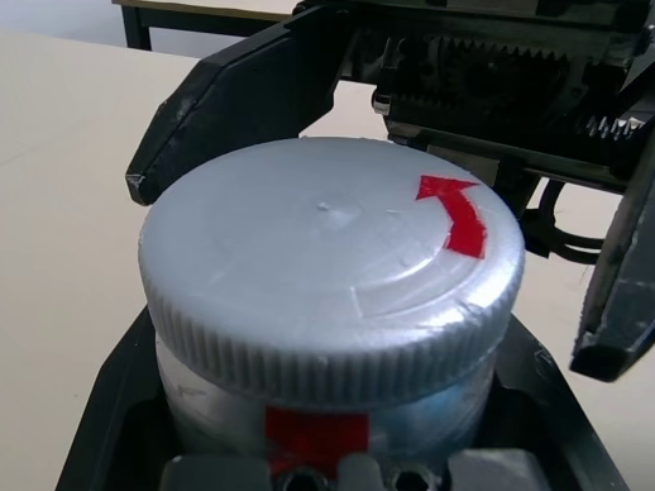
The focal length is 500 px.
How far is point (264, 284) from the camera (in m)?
0.066
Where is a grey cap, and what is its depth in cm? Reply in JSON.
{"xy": [324, 273], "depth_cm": 6.7}
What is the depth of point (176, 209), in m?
0.079
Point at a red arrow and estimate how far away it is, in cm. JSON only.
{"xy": [468, 233], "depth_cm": 7.3}
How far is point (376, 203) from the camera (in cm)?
7.8
